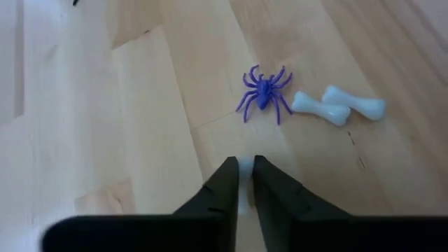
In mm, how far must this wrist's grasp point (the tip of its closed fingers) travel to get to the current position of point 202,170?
22

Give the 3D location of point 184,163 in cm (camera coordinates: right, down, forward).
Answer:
(-2.1, 1.8, 11.6)

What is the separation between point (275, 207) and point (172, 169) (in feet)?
0.203

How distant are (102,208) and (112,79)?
0.078 m

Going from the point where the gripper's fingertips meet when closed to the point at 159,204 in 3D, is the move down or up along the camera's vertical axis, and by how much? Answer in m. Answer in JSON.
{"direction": "down", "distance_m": 0.020}

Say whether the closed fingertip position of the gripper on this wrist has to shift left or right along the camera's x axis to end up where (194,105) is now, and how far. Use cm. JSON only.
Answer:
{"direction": "left", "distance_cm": 2.7}

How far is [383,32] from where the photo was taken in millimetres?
98

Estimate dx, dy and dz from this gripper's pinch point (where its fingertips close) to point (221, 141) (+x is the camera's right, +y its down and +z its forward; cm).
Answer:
(-1.2, -1.2, 0.2)

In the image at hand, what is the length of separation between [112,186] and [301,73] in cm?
11.7

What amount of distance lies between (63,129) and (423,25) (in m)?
0.202

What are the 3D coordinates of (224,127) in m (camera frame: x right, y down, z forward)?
(0.000, -0.001, 0.113)

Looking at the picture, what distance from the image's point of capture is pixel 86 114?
0.144 meters

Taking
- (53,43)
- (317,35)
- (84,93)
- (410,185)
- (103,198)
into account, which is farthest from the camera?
(53,43)

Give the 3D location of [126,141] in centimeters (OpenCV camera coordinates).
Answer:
(-5.7, 0.7, 13.0)

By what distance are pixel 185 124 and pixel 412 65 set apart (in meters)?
0.104

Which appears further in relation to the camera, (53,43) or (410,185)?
(53,43)

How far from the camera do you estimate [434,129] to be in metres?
0.086

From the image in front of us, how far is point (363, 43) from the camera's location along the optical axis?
0.100m

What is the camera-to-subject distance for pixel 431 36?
0.302ft

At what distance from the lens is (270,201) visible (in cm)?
7.7

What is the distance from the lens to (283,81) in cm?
10.6

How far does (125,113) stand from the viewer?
13.4 cm

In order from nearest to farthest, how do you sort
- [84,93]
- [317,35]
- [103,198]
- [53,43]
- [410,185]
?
[410,185]
[317,35]
[103,198]
[84,93]
[53,43]

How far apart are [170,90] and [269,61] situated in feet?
0.183

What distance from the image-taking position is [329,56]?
0.103 meters

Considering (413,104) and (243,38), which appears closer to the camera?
(413,104)
